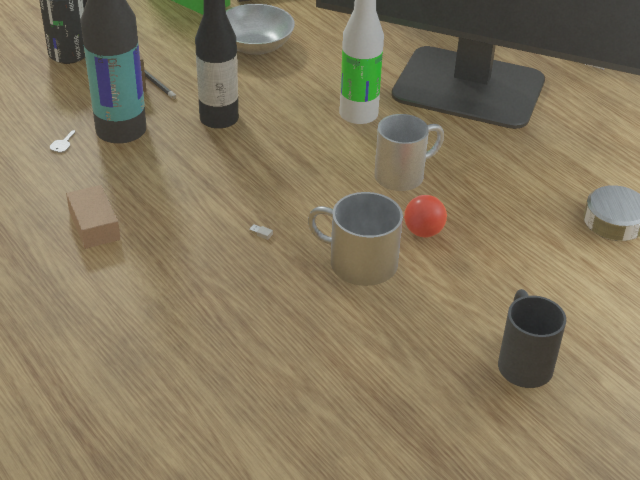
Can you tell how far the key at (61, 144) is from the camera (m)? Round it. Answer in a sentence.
In this image, the depth of the key at (61, 144) is roughly 1.6 metres.
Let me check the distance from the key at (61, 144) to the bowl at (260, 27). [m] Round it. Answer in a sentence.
The 3D distance between the key at (61, 144) and the bowl at (260, 27) comes to 0.4 metres.
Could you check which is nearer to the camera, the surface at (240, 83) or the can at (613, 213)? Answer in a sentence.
Looking at the surface at (240, 83) and the can at (613, 213), what sits nearer the lens is the can at (613, 213).
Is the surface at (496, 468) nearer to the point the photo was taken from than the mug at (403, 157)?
Yep.
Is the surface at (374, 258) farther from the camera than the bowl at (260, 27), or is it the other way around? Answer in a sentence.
In this photo, of the surface at (374, 258) and the bowl at (260, 27), the more distant one is the bowl at (260, 27).
